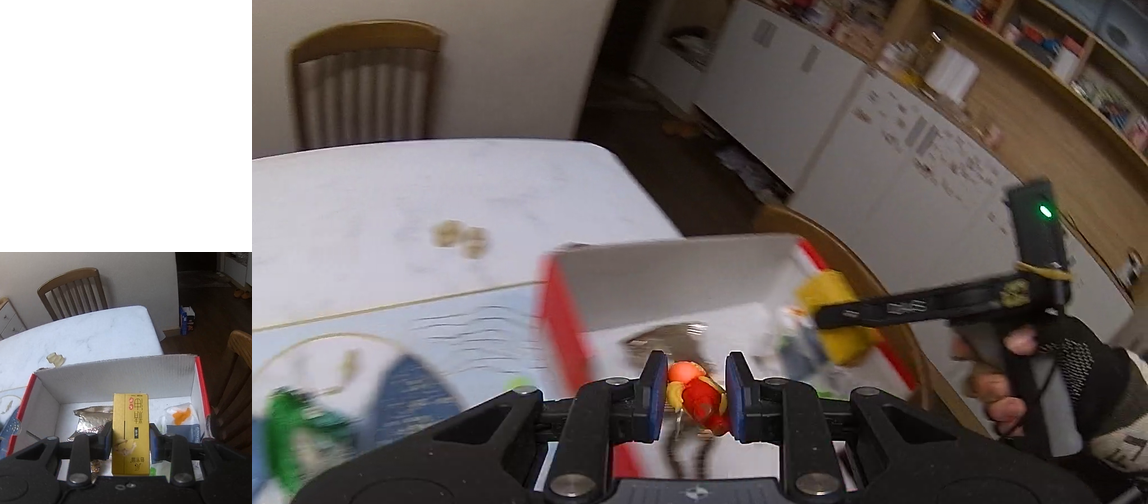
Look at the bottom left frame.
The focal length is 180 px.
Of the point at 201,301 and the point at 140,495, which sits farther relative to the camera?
the point at 201,301

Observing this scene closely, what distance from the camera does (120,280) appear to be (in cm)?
112.0

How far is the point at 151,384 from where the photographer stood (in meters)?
0.30

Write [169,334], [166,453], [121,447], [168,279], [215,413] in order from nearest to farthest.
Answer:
[166,453] < [121,447] < [215,413] < [168,279] < [169,334]

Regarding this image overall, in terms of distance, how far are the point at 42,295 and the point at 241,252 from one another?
8.158 ft

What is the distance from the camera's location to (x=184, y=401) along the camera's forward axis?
0.31 meters

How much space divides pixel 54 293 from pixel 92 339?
0.87 meters

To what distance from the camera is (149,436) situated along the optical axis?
0.12m

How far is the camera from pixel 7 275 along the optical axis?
94.3cm

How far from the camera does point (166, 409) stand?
0.24 m

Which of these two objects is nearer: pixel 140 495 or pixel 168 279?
pixel 140 495

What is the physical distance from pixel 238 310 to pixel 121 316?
1.80m

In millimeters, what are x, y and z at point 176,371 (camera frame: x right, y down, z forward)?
(78, -11, 265)

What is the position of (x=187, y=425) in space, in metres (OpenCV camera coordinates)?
(0.086, 0.065, 0.232)

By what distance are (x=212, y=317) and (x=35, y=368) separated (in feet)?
5.63

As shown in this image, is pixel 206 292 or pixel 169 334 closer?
pixel 169 334

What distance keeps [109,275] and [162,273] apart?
36.9 centimetres

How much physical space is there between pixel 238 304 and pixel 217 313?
17.45 inches

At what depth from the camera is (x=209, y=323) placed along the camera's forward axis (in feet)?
5.09

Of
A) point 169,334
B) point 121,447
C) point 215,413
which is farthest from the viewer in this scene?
point 169,334

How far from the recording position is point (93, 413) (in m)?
0.29

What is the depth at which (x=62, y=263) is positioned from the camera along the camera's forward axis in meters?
0.97

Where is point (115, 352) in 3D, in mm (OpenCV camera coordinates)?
(-27, -62, 434)
